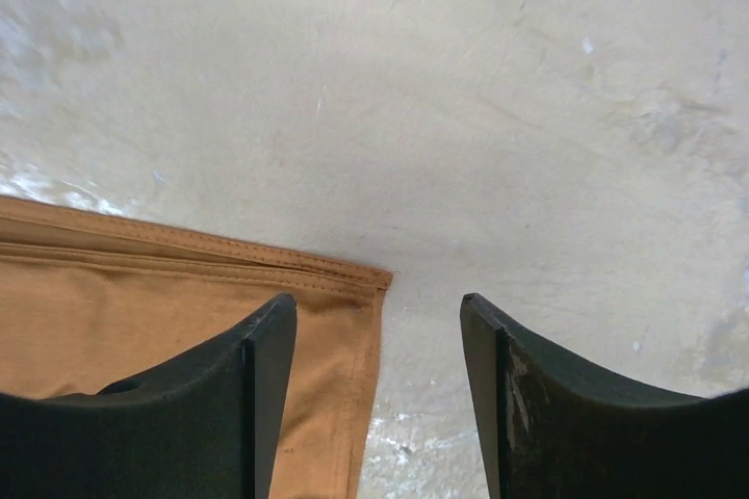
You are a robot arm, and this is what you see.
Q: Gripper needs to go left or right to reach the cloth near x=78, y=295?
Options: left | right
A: left
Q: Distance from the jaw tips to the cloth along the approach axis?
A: 1.7 centimeters
